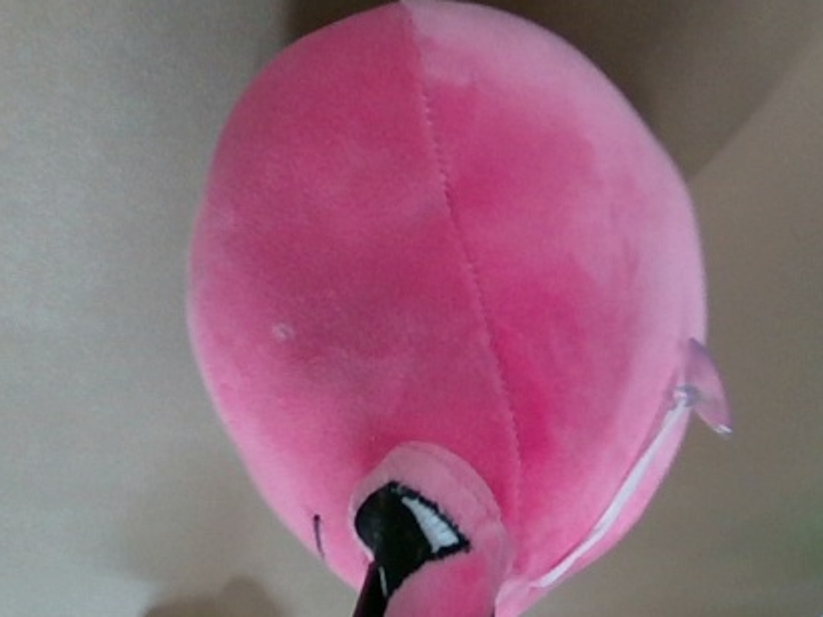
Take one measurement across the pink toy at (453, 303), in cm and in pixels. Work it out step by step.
Physical size: about 13.6 cm
Endpoints: (329, 26), (573, 571)
Size in pixels = sqrt((573 - 329)^2 + (571 - 26)^2) = 597 px
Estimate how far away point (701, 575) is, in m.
0.69
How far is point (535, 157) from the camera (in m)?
0.17
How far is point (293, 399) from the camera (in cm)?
16.2
